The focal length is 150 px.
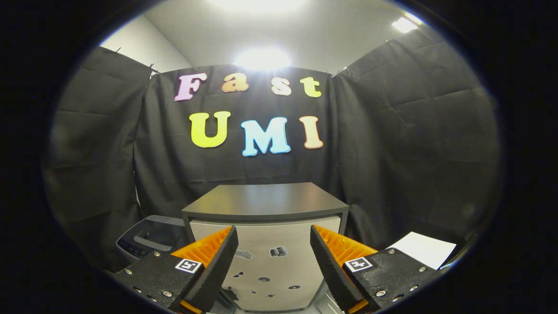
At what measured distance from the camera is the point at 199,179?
969 millimetres

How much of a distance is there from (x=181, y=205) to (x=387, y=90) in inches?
65.86

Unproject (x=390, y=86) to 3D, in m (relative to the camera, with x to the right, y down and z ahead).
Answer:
(0.720, -0.538, 0.705)

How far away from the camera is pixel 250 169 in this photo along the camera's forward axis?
1072mm

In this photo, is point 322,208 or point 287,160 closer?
point 322,208

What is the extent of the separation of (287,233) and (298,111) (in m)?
1.086

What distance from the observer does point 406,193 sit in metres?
0.653

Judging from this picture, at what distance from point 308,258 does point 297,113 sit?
1.108 m

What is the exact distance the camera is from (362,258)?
0.210ft

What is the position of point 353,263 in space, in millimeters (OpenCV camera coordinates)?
(45, 71, 62)

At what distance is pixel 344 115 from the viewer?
3.631ft

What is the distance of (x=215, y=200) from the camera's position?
1.193 ft

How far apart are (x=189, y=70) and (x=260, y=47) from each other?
1546 millimetres

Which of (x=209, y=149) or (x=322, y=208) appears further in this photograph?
(x=209, y=149)

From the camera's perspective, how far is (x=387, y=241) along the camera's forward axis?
0.688 meters

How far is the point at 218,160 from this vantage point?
1.033 m

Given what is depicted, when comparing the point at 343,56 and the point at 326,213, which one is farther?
the point at 343,56
